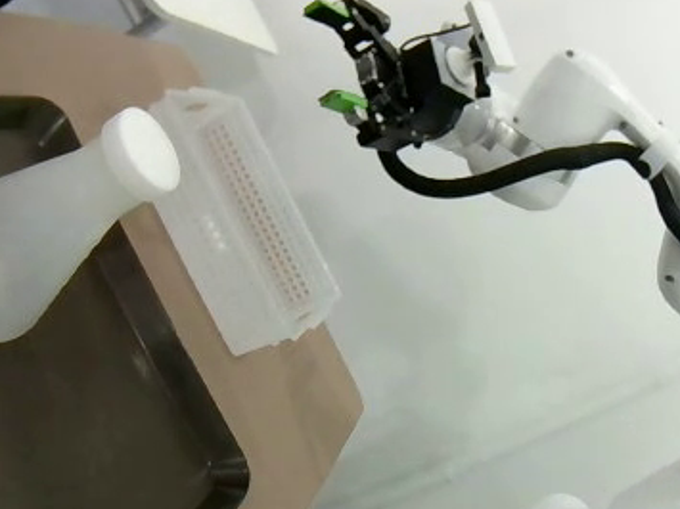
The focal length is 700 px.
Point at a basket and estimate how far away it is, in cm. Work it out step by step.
Position in the image: (234, 222)
Endpoints: (167, 92), (293, 337)
Span in the image = √((293 − 167)² + (337 − 92)²) = 276 px
Actual span ≈ 28.6 cm
Depth = focal length × actual span / span in the image = 700 × 28.6 / 276 = 72.5 cm
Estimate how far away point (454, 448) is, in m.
1.734
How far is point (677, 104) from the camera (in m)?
1.288
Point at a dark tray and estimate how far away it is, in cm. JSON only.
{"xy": [81, 435], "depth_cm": 46.3}
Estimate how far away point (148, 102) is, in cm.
75.3
